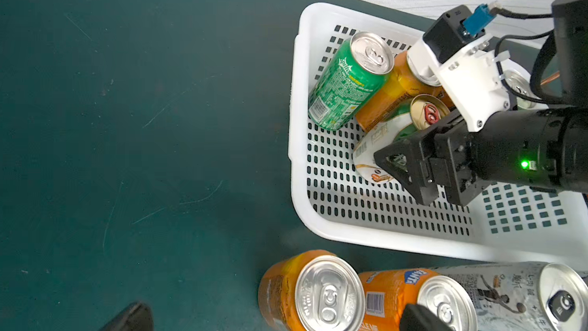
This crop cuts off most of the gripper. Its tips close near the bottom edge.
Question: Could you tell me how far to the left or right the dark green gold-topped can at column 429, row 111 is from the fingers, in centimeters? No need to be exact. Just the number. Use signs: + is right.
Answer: 16

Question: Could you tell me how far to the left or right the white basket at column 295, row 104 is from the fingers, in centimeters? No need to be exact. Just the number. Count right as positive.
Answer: 2

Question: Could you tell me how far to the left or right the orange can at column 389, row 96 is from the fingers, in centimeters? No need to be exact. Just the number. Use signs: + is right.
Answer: 14

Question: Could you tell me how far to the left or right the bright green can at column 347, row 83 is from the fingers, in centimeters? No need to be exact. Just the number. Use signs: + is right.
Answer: 8

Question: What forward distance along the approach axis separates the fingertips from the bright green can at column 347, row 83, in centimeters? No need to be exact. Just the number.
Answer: 24

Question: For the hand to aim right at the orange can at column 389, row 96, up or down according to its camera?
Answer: up

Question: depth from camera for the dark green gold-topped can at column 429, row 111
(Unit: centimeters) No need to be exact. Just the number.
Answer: 28

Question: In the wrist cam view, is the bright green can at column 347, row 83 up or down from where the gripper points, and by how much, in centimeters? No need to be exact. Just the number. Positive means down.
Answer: -4

